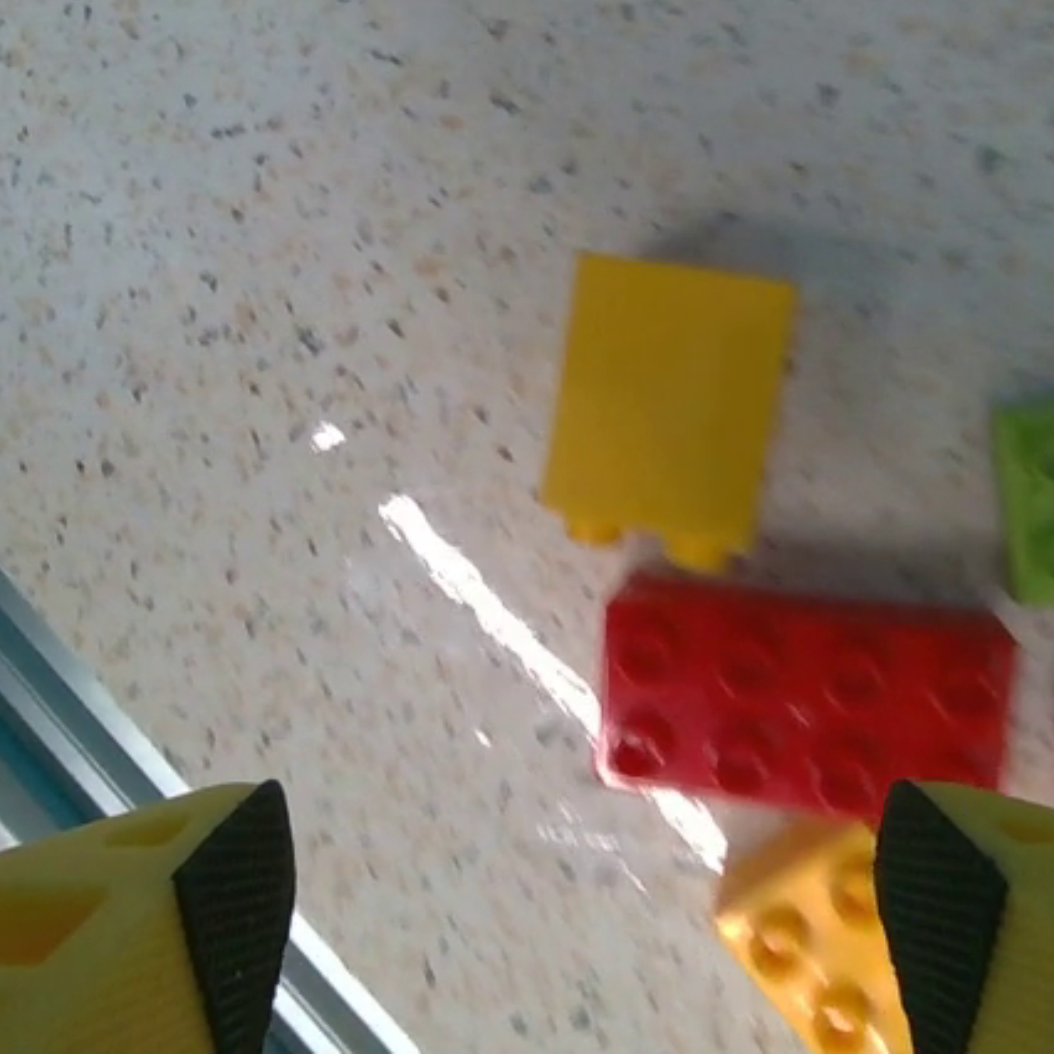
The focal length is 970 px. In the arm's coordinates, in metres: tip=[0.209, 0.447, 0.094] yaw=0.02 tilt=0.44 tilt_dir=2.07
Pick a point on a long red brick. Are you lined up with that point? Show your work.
Long red brick: at (802, 696)
Where the gripper would land: (666, 663)
Gap right in the image: about 0.020 m
Gap up in the image: about -0.004 m
Image right, in the arm's axes = (cos(yaw), sin(yaw)) = (cos(0.02), sin(0.02)) = (1.000, 0.020)
Image up, in the arm's axes = (-sin(yaw), cos(yaw)) = (-0.020, 1.000)
Move = gap right * image right + gap up * image up = 0.020 * (1.000, 0.020) + (-0.004) * (-0.020, 1.000) = (0.020, -0.004) m
Target = tip + move = (0.209, 0.447) + (0.020, -0.004) = (0.229, 0.443) m
Distance to move = sqrt(0.020^2 + (-0.004)^2) = 0.02040 m
Lined up (within 0.02 m)? 0.02040 >= 0.02, so no
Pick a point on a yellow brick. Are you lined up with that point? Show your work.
Yellow brick: at (666, 399)
Where the gripper would land: (666, 663)
Gap right in the image: about 0.002 m
Gap up in the image: about 0.041 m
Image right, in the arm's axes = (cos(yaw), sin(yaw)) = (cos(0.02), sin(0.02)) = (1.000, 0.020)
Image up, in the arm's axes = (-sin(yaw), cos(yaw)) = (-0.020, 1.000)
Move = gap right * image right + gap up * image up = 0.002 * (1.000, 0.020) + 0.041 * (-0.020, 1.000) = (0.001, 0.041) m
Target = tip + move = (0.209, 0.447) + (0.001, 0.041) = (0.210, 0.488) m
Distance to move = sqrt(0.001^2 + 0.041^2) = 0.041 m
Lined up (within 0.02 m)? 0.041 >= 0.02, so no
